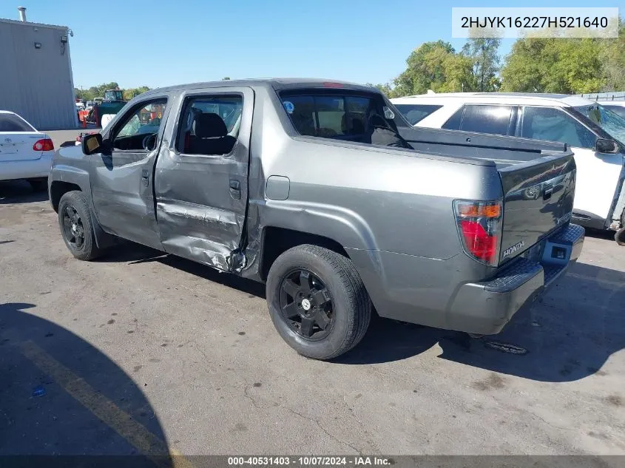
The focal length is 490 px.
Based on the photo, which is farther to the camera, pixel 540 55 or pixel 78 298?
pixel 540 55

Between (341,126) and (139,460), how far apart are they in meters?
2.96

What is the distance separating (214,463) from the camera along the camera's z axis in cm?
252

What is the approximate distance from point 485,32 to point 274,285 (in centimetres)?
5568

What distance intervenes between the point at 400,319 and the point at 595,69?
142 ft

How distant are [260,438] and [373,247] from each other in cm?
127

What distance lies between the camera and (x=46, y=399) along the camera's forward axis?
9.96 ft

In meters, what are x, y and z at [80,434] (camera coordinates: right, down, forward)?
(-1.28, 1.11, 2.72)

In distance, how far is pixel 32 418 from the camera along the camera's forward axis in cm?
286

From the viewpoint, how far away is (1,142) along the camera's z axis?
28.2 feet

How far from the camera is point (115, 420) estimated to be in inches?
112

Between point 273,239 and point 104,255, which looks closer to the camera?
point 273,239

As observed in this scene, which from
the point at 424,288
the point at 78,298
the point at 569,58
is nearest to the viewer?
the point at 424,288

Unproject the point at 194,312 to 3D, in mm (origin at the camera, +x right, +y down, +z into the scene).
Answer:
(-1036, 686, 4301)

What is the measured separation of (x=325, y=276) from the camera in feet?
10.6

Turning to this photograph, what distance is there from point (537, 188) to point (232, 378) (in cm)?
232

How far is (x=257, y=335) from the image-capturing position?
3881 millimetres

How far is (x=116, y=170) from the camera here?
4738 millimetres

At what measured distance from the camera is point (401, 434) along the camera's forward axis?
8.95 ft

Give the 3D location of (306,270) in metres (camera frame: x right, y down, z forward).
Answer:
(-0.04, 0.26, 3.39)

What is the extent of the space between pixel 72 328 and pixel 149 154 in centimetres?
159

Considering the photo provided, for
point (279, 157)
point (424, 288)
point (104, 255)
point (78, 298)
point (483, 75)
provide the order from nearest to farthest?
point (424, 288), point (279, 157), point (78, 298), point (104, 255), point (483, 75)

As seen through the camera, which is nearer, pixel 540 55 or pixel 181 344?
pixel 181 344
